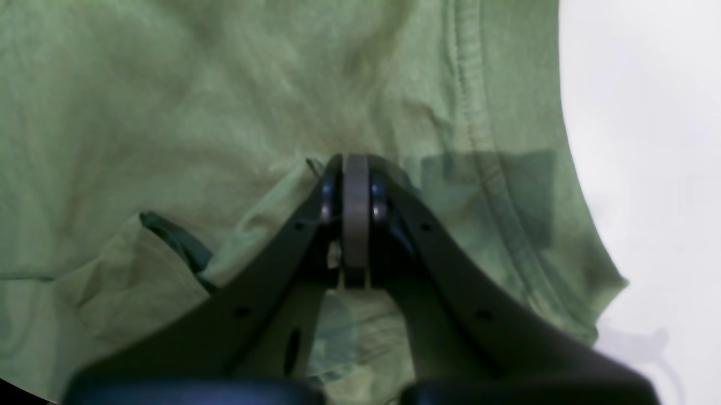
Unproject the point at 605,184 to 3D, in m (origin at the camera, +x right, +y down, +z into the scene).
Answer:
(0.080, -0.006, 0.101)

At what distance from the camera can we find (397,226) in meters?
0.085

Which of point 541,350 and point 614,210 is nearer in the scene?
point 541,350

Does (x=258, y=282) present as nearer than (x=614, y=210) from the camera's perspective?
Yes

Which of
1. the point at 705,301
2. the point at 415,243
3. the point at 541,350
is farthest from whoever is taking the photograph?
the point at 705,301

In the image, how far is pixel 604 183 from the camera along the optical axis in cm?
10.1

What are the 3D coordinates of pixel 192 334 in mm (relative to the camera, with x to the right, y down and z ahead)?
(-28, 22, 51)

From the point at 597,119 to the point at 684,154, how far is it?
0.028 m

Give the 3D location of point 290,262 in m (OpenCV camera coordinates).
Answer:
(-0.016, 0.013, 0.070)

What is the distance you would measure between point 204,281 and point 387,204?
0.332ft

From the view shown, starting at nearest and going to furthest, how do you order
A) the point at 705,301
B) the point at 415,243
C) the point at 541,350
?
the point at 541,350, the point at 415,243, the point at 705,301

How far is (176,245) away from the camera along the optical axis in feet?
0.467

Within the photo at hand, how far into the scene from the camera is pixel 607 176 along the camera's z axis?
3.92 inches

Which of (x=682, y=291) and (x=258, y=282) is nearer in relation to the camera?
(x=258, y=282)

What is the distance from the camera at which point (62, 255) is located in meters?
0.158

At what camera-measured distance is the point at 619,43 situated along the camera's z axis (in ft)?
0.286

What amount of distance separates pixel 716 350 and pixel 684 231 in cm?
5.2

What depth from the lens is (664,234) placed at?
0.333ft

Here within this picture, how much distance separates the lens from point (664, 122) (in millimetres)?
91

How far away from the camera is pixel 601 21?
87 mm

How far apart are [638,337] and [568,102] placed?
93 millimetres

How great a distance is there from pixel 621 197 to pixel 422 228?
0.237 feet

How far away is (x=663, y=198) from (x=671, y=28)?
0.166ft
